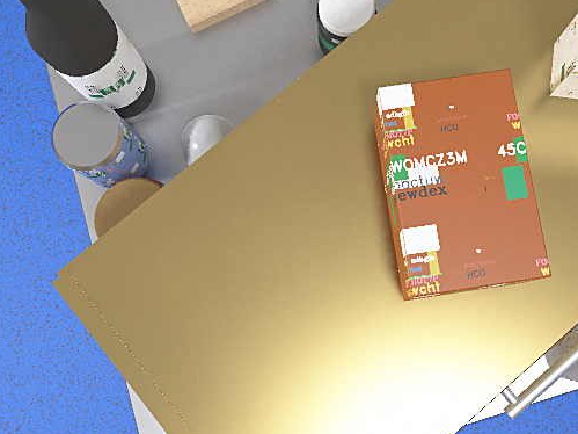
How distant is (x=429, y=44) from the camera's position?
50.0 cm

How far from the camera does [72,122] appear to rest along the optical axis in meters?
0.761

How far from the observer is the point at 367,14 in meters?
0.772

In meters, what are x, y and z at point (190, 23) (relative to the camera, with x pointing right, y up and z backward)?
(-0.114, 0.225, -0.861)

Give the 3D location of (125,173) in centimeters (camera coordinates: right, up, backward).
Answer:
(-17.7, 4.8, -81.3)

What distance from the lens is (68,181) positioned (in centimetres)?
159.4

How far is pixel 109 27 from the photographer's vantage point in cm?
70.2

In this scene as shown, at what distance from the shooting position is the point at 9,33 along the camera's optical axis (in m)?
1.651

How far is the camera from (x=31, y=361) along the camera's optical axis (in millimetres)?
1544

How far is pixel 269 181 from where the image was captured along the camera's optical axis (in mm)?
494

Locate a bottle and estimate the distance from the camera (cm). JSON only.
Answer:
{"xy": [78, 37], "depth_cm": 67.1}
